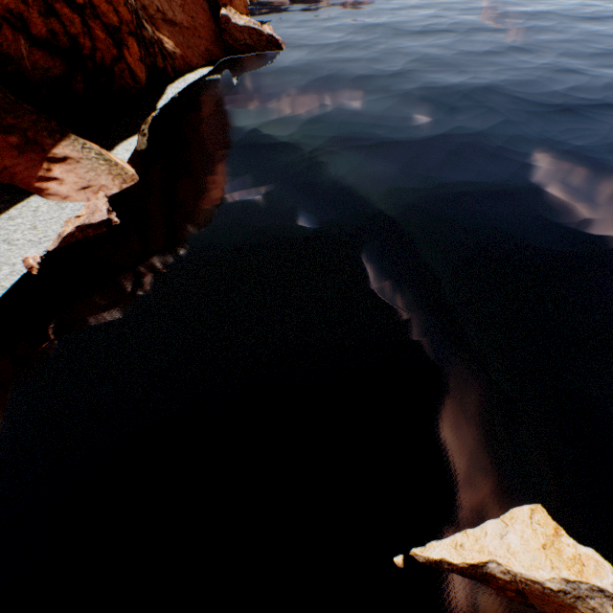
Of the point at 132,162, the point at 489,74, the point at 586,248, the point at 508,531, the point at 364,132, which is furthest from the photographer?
the point at 489,74

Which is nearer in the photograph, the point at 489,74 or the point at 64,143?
the point at 64,143

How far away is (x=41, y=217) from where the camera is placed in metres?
12.0

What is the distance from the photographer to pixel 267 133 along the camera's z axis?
16953mm

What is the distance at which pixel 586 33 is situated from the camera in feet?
96.2

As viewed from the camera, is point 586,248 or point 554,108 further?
point 554,108

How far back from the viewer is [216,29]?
26.0 meters

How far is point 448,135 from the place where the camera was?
16.5 metres

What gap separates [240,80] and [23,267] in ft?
65.3

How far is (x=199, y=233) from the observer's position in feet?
38.6

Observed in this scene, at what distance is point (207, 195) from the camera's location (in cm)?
1336

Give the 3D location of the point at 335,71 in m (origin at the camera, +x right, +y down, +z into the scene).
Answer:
(2.24, -18.03, 23.50)

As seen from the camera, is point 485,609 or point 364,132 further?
point 364,132

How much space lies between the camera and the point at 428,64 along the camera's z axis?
24109 mm

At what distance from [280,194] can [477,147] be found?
10.7 metres

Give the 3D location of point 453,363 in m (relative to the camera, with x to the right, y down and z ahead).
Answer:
(3.93, 1.53, 8.20)

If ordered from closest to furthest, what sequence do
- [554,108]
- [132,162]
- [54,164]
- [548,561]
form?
[548,561], [54,164], [132,162], [554,108]

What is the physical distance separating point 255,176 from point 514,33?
34.2 meters

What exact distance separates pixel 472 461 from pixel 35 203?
56.4 feet

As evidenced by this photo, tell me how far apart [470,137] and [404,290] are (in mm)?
12084

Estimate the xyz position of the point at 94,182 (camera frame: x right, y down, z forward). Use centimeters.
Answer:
(-927, -542, 1339)

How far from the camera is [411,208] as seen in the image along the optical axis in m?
12.5

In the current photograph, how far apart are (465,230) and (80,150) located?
54.7 ft
